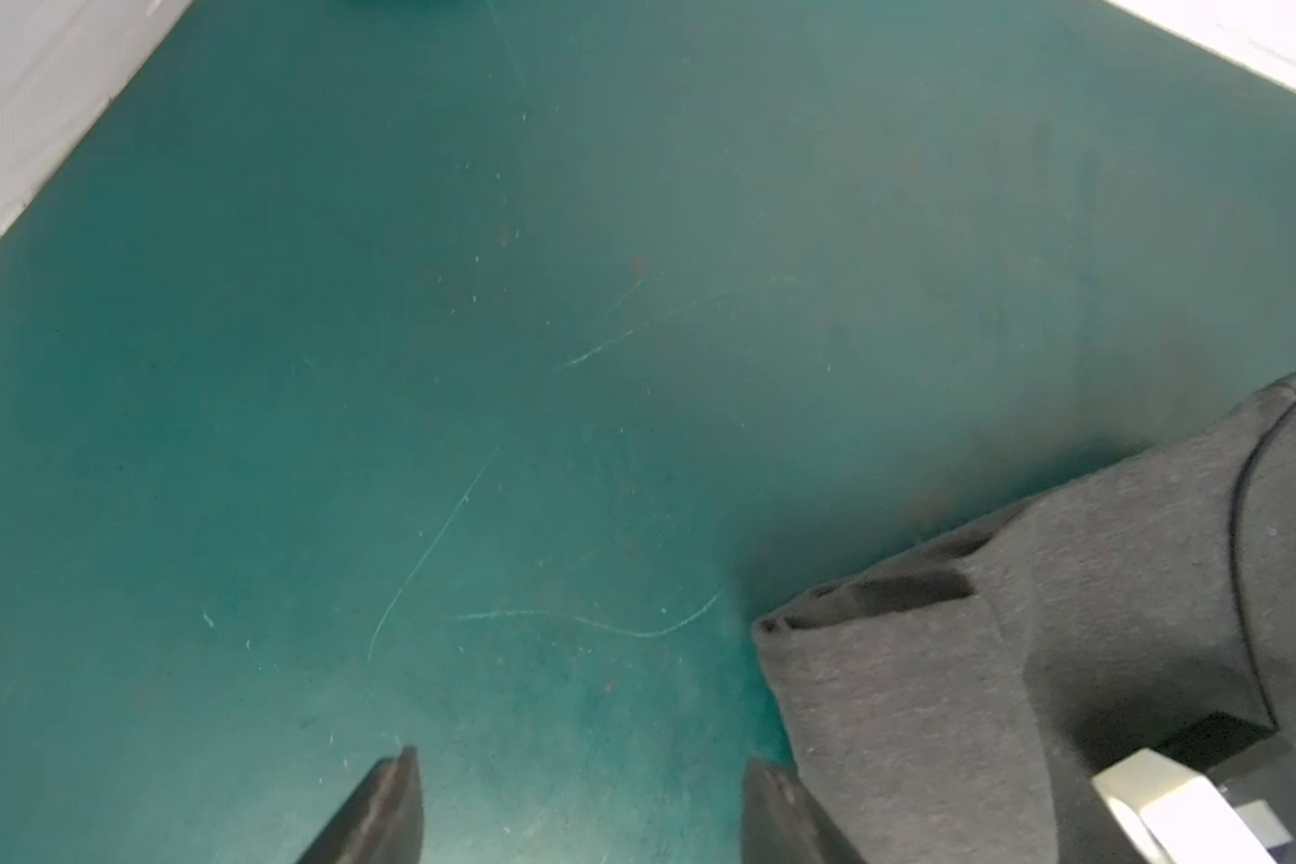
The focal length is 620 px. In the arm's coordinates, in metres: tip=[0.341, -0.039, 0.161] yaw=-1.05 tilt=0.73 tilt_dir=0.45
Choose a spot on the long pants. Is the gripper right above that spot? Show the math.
Long pants: pixel (956, 679)
Where the gripper would land: (564, 702)
Offset right in the image ≈ 0.124 m
Offset up in the image ≈ 0.009 m
Image right, in the arm's axes = (cos(yaw), sin(yaw)) = (cos(-1.05), sin(-1.05)) = (0.498, -0.867)
Image up, in the arm's axes = (-sin(yaw), cos(yaw)) = (0.867, 0.498)
Move = offset right * image right + offset up * image up = 0.124 * (0.498, -0.867) + 0.009 * (0.867, 0.498) = (0.070, -0.103) m
Target = tip + move = (0.341, -0.039) + (0.070, -0.103) = (0.411, -0.142) m
Distance to move = sqrt(0.070^2 + (-0.103)^2) = 0.125 m
Lined up (within 0.02 m)? 0.125 >= 0.02, so no
